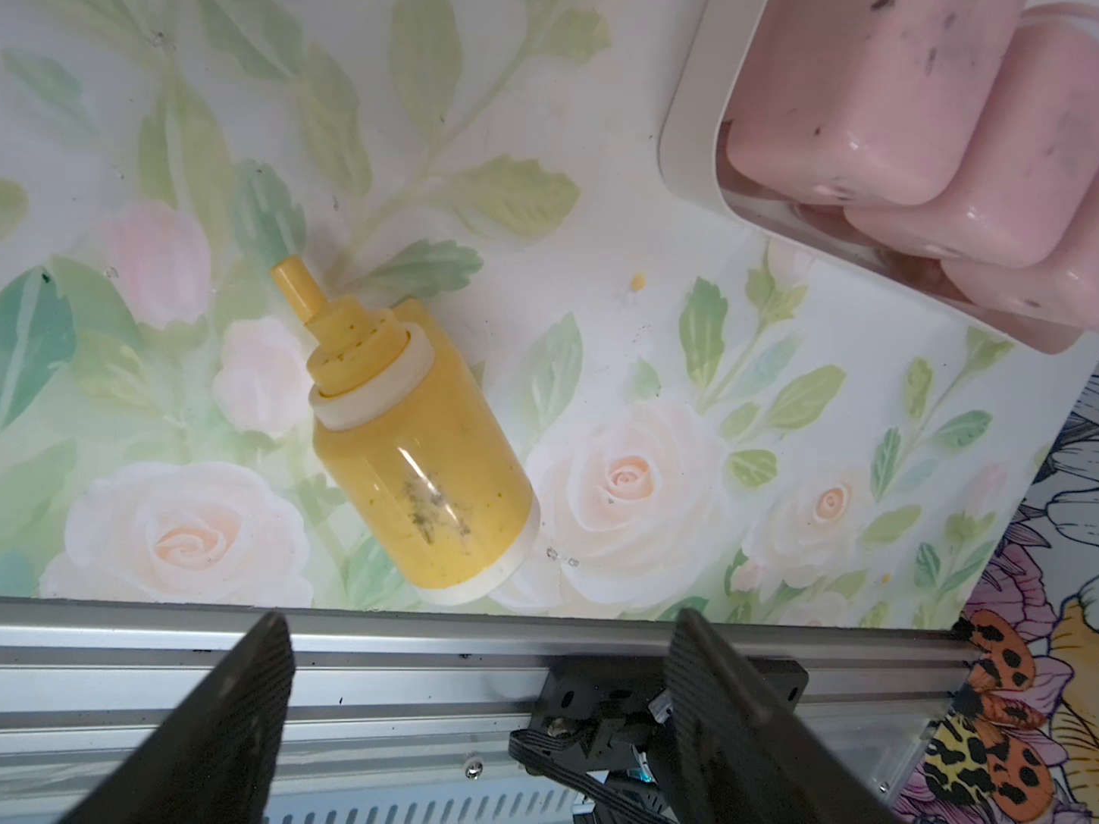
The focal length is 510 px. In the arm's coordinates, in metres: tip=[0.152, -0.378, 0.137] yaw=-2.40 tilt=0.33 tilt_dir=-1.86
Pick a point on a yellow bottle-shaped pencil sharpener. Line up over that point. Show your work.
Yellow bottle-shaped pencil sharpener: pixel (413, 449)
Where the gripper would land: (442, 516)
Gap right in the picture ≈ -0.006 m
Gap up in the picture ≈ 0.019 m
Picture right, in the arm's axes = (cos(yaw), sin(yaw)) = (cos(-2.40), sin(-2.40)) = (-0.737, -0.675)
Picture up, in the arm's axes = (-sin(yaw), cos(yaw)) = (0.675, -0.737)
Move = gap right × picture right + gap up × picture up = -0.006 × (-0.737, -0.675) + 0.019 × (0.675, -0.737) = (0.017, -0.010) m
New position = tip + move = (0.152, -0.378) + (0.017, -0.010) = (0.169, -0.388) m
Distance to move = √(0.017² + (-0.010)²) = 0.01972 m
Lined up to begin with (within 0.02 m)? 0.01972 < 0.02, so yes
